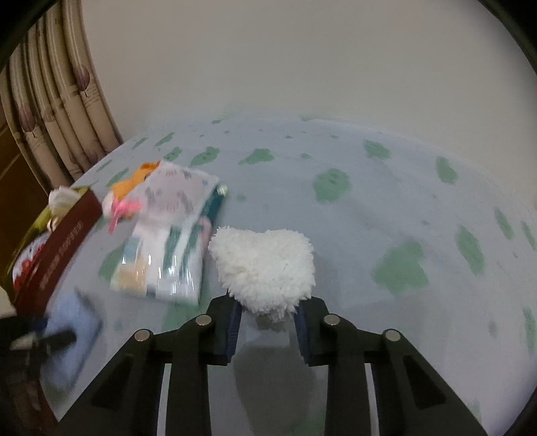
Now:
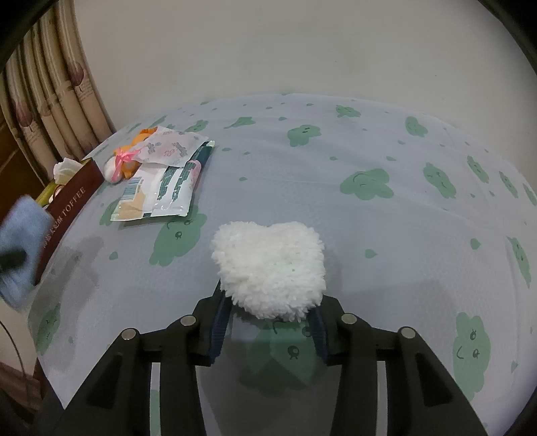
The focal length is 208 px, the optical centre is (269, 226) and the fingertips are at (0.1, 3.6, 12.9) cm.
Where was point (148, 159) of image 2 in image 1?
[148, 213]
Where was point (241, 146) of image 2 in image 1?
[259, 196]
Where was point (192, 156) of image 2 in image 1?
[201, 212]
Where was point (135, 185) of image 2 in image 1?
[134, 247]
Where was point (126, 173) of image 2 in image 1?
[126, 215]
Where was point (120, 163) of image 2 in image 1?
[117, 213]
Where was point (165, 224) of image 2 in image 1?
[173, 305]
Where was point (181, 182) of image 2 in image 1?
[188, 253]
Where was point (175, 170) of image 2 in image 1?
[180, 236]
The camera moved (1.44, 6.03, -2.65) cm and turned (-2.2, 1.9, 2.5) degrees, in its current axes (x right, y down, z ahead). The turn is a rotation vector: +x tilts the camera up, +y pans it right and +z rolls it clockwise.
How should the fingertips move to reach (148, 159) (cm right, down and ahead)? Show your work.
Match in image 1: (148, 213)
Lens distortion: too large to triangulate
Depth by eye ≈ 18.8 cm
Right of the camera ≈ -13.0 cm
Down from the camera ≈ -7.3 cm
From the fingertips = (right, down, depth) − fingertips = (-13.0, -7.3, 18.8) − (0.1, 3.6, 12.9) = (-13.1, -10.9, 5.9) cm
Between the fingers? no
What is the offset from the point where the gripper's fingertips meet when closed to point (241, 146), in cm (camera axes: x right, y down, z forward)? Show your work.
Match in image 1: (259, 196)
Lens distortion: too large to triangulate
Depth by eye ≈ 24.4 cm
Right of the camera ≈ -3.5 cm
Down from the camera ≈ -10.0 cm
From the fingertips = (right, down, depth) − fingertips = (-3.5, -10.0, 24.4) − (0.1, 3.6, 12.9) = (-3.6, -13.6, 11.5) cm
Between the fingers? no
